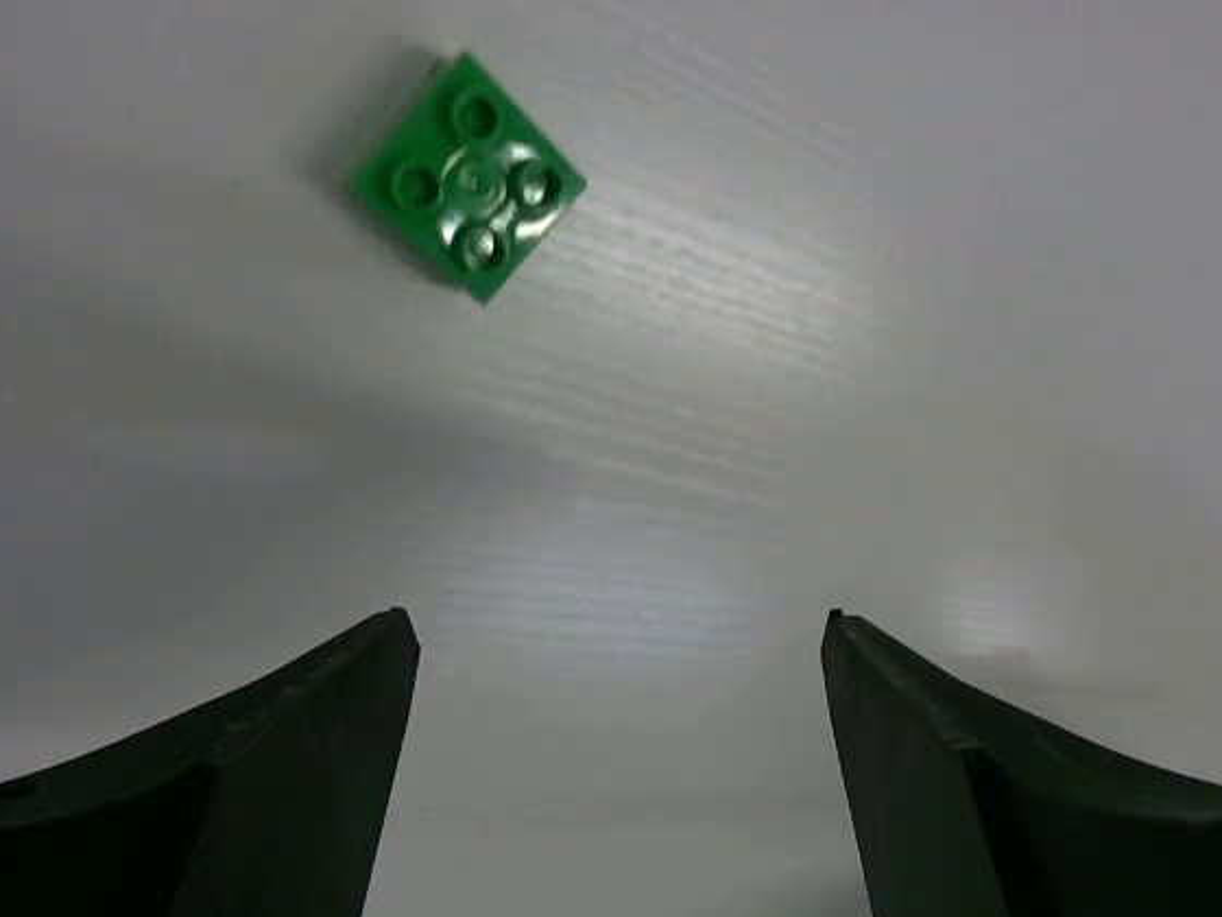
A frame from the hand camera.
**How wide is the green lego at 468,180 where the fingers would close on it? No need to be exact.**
3 cm

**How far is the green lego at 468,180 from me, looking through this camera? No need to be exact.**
15 cm

